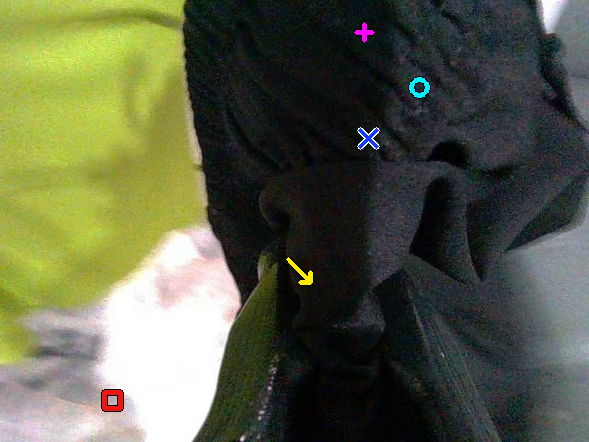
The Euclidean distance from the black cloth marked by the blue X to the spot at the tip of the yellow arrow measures 2.6 cm.
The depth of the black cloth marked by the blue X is 6.0 cm.
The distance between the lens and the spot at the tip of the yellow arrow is 6.4 cm.
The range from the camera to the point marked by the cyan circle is 6.1 cm.
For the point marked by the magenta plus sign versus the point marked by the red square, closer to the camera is the point marked by the magenta plus sign.
